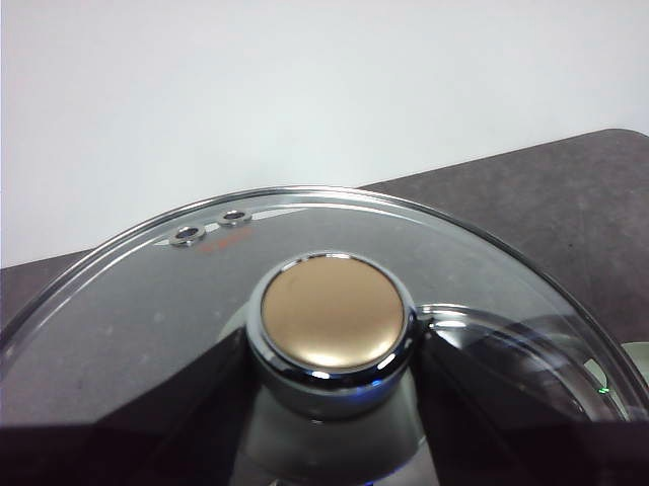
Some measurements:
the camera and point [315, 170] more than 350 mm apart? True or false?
true
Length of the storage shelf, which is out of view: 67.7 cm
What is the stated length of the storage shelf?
67.7 cm
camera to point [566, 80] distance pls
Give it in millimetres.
~884 mm
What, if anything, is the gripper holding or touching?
The knob of a glass lid
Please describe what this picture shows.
A transparent glass lid with a metal rim and a round, tan-topped knob is seen close up, with a dark grey surface and a pale wall behind it.
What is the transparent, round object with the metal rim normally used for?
Covering a pot or pan
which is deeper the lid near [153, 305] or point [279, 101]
point [279, 101]
